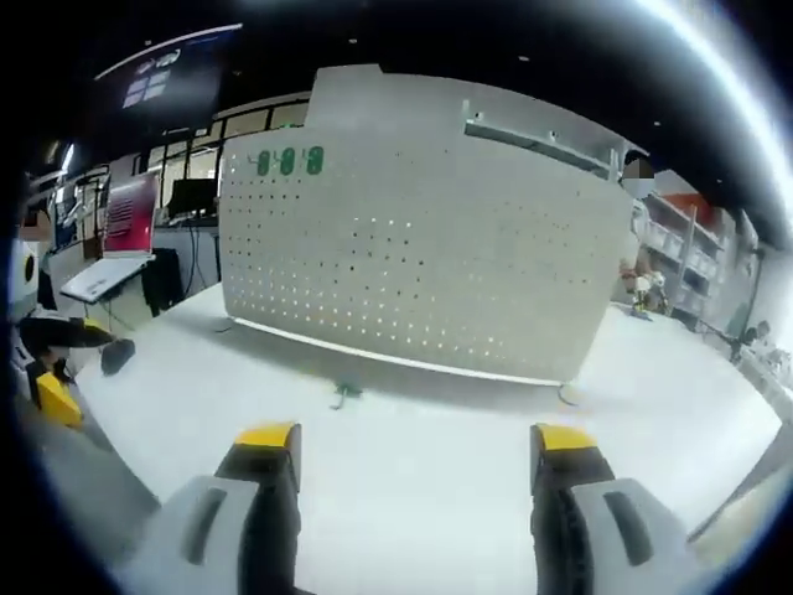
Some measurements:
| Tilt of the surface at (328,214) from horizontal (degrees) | 89 |
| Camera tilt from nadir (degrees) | 68 |
